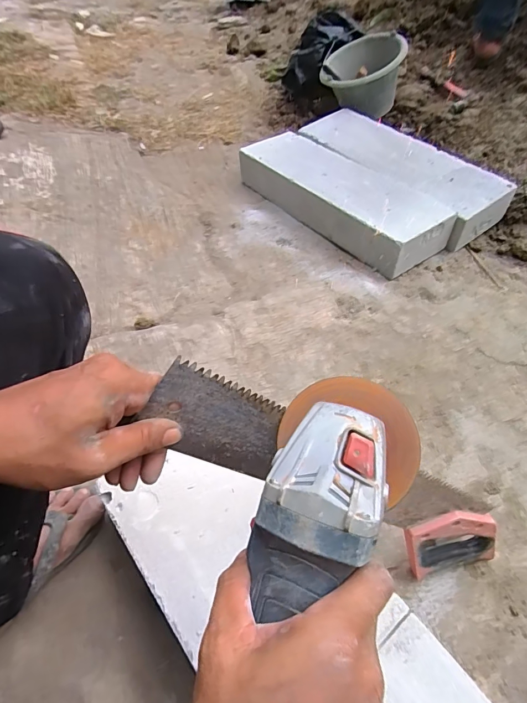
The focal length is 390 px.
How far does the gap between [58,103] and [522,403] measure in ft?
5.195

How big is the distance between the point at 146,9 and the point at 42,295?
8.604 ft

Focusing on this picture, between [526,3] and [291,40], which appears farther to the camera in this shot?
[291,40]

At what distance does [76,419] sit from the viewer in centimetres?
22.4

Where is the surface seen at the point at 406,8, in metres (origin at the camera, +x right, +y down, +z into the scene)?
(0.538, -1.296, 1.483)

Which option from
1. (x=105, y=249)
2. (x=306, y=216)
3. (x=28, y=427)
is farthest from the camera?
(x=306, y=216)

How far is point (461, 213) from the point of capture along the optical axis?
86.9 cm

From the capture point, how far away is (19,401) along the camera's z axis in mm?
225

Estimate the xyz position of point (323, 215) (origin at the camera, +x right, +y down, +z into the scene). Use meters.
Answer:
(0.147, -0.336, 0.973)

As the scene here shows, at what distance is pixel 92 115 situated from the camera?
1336 millimetres

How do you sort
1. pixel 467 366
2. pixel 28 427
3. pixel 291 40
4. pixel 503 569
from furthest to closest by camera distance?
pixel 291 40
pixel 467 366
pixel 503 569
pixel 28 427

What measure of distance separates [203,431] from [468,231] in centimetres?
86.0

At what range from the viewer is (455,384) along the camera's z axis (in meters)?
0.687

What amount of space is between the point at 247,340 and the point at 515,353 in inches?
19.52

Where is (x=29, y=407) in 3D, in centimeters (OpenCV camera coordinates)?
(-13.3, 3.2, 22.3)

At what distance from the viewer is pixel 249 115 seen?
4.637 ft

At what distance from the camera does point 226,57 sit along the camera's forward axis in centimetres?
167.2

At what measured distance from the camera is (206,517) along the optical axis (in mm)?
451

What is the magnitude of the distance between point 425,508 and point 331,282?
545 millimetres

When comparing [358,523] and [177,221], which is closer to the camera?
[358,523]

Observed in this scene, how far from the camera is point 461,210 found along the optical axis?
0.872 m

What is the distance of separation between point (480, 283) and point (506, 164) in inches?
15.06

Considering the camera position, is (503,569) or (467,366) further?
(467,366)
